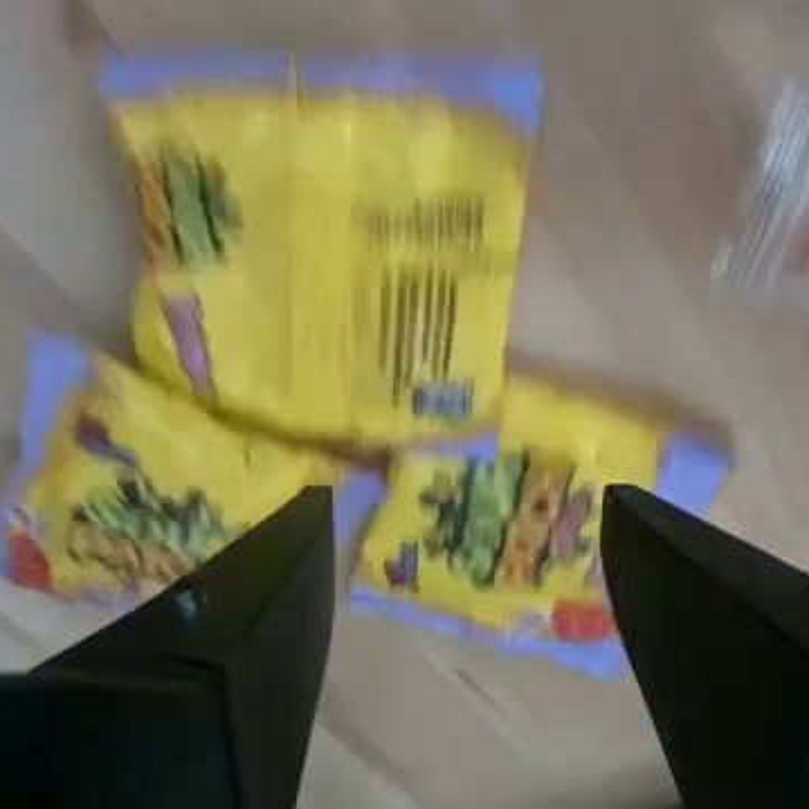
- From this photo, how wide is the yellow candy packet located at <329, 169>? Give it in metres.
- 0.071 m
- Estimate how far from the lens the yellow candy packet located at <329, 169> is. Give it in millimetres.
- 133 mm
